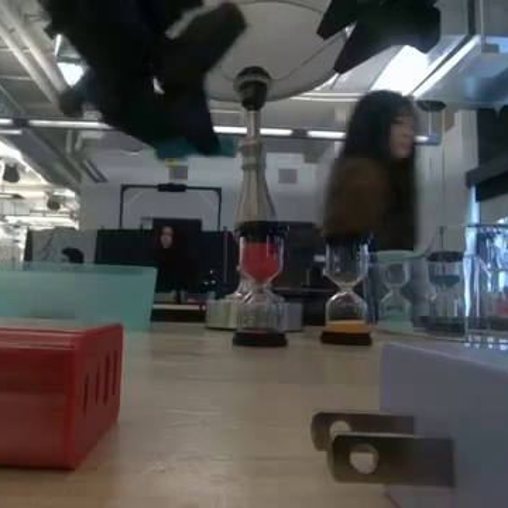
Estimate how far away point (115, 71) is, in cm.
31.6
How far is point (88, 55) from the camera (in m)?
0.32
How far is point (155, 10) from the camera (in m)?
0.32
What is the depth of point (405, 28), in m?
0.41
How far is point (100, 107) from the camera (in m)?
0.38
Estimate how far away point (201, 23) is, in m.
0.27
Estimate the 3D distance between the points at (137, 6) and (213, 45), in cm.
8.0
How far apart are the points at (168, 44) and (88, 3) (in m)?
0.06
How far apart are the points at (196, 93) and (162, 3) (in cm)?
6.5
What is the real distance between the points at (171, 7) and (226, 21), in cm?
7.8
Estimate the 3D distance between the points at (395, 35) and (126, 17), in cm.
25.3
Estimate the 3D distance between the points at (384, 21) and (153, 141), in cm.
24.3
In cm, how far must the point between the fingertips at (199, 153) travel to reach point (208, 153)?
2.0
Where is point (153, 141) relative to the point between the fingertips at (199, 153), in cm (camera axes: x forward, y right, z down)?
-1.0, -3.9, -0.7
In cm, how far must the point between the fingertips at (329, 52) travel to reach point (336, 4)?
4.7
